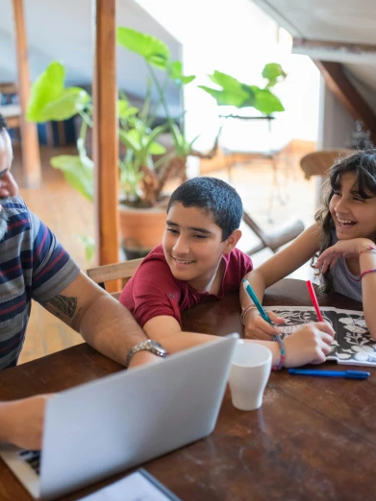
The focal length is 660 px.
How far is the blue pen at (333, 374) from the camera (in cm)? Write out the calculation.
Opposite edges: (287, 371), (369, 375)
Physical size parallel to the image plane ≈ 16.1 cm
Size in the image = √((369 − 287)² + (375 − 371)²) = 82 px
Depth = focal length × physical size ÷ size in the image = 660 × 16.1 ÷ 82 = 129.6 cm
